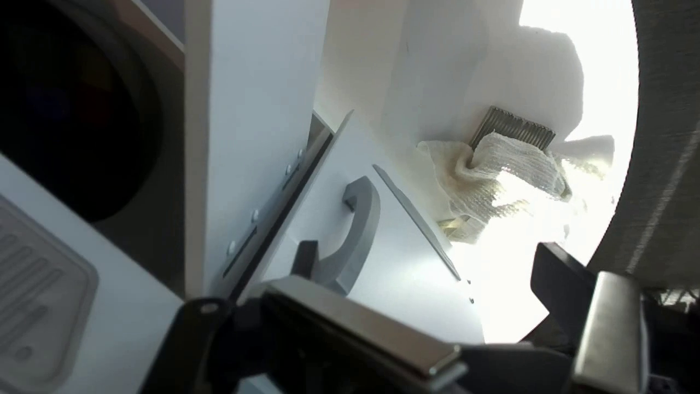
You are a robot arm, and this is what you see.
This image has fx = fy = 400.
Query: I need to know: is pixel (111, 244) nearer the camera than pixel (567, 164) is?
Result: Yep
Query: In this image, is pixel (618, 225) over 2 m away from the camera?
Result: Nope
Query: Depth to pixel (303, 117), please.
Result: ~0.280 m
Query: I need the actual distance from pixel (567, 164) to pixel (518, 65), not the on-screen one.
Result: ~0.129 m
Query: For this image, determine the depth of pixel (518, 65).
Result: ~0.437 m
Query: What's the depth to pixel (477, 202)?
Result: ~0.447 m
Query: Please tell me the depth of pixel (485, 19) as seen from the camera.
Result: ~0.421 m
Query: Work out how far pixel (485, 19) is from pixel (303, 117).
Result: ~0.260 m
